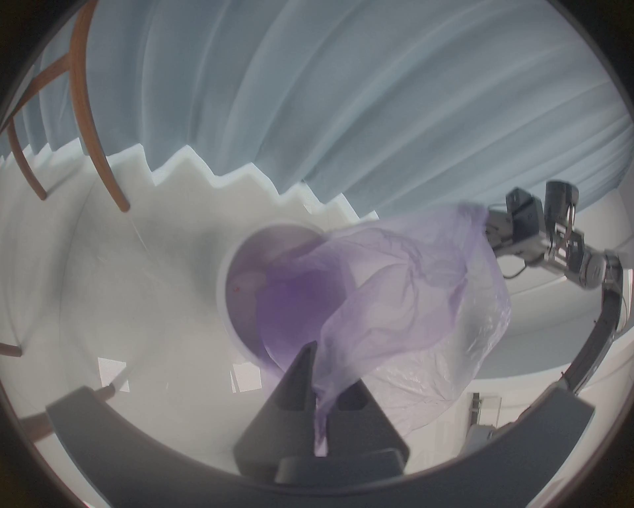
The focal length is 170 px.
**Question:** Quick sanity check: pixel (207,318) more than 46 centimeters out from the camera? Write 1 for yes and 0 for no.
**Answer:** 0

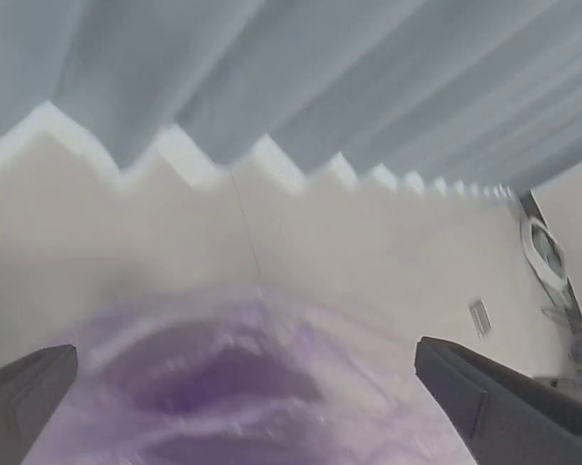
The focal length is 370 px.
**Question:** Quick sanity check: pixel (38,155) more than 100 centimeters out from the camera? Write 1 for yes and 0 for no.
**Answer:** 0

